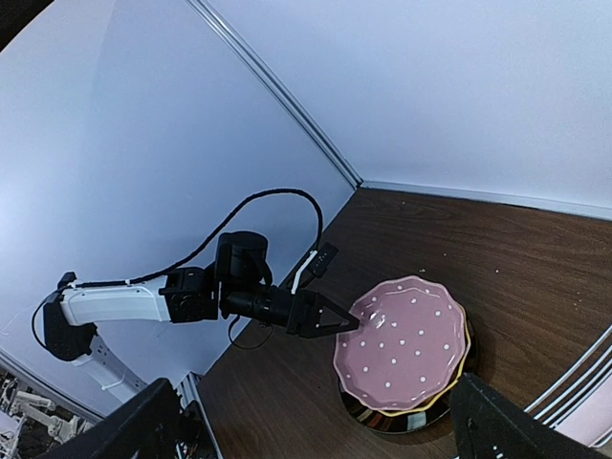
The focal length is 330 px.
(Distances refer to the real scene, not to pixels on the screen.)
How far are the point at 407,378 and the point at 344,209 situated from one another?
543mm

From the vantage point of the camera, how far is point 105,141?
2.030 ft

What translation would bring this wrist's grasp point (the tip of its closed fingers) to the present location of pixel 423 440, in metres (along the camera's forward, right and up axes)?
(0.250, 0.145, -0.222)

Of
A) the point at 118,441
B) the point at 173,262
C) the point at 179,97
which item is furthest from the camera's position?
the point at 173,262

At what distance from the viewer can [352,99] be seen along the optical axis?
2.160ft

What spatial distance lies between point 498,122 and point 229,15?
0.650m

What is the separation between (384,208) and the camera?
29.46 inches

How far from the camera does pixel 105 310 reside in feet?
1.321

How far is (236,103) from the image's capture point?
75.7 cm

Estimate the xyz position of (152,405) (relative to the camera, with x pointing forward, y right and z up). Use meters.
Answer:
(0.075, -0.045, -0.051)

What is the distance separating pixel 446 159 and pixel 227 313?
0.490 meters

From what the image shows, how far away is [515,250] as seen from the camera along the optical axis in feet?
1.442

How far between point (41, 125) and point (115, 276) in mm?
401

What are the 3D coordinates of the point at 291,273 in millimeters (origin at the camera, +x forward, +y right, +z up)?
(874, -53, -123)

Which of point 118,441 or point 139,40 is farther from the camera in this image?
point 139,40

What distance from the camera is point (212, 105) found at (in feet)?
2.392

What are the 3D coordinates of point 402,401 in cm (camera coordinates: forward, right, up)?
(36.4, 11.7, -22.2)

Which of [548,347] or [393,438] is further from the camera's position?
[393,438]

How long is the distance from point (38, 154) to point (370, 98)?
74.3 cm

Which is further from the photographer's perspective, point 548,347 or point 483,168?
point 483,168

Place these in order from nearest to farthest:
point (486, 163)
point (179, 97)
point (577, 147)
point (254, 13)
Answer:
point (577, 147) < point (486, 163) < point (254, 13) < point (179, 97)

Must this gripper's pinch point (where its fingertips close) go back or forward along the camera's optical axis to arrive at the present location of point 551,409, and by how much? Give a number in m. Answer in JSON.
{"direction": "forward", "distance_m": 0.167}

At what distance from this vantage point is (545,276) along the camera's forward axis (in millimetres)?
375

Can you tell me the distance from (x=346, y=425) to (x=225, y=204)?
571 mm

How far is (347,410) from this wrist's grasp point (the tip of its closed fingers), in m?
0.395

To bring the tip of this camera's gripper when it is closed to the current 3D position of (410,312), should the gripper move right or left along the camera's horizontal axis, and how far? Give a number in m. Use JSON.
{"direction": "right", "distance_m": 0.142}

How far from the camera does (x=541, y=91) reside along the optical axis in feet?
1.083
